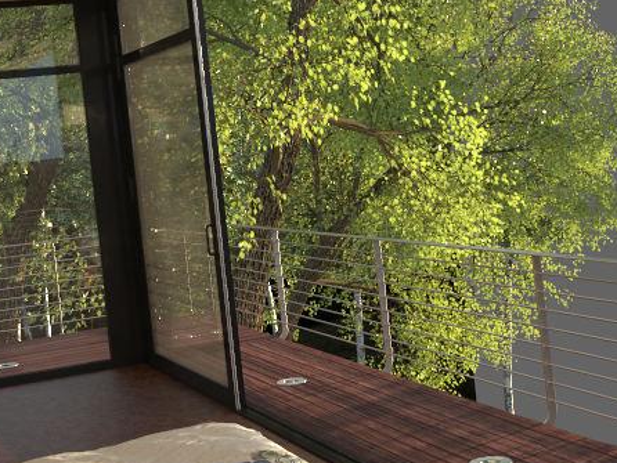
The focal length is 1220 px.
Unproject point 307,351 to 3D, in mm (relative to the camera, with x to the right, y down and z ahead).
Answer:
(-11, 775, 8025)

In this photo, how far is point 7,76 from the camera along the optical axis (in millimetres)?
7821

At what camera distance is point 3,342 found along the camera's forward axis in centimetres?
789

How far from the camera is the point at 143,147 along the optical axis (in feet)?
25.0

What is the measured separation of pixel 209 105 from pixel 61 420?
1908mm

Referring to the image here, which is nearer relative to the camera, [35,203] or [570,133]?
[35,203]

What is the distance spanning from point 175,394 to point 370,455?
6.61 ft

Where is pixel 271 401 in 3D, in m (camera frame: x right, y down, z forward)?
(-0.20, 0.91, 6.65)

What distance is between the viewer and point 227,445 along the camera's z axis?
11.2 ft

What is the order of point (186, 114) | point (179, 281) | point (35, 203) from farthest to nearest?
point (35, 203)
point (179, 281)
point (186, 114)

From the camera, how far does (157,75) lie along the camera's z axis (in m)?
7.13

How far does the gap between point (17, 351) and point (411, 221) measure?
6.09 m

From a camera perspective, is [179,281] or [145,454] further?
[179,281]

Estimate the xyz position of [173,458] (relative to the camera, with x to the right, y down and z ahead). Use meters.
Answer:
(-0.37, 0.62, 3.39)

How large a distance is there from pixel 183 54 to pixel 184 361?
1.88m

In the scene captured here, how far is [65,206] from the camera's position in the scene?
801 cm

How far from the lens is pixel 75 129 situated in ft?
26.3

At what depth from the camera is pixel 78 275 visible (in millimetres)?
8063

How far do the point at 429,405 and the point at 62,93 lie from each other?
3.34 m

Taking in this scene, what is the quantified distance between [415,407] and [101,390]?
2.18 meters

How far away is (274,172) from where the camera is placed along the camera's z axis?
11872 mm

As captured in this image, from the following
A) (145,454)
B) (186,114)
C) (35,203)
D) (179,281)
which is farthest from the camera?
(35,203)
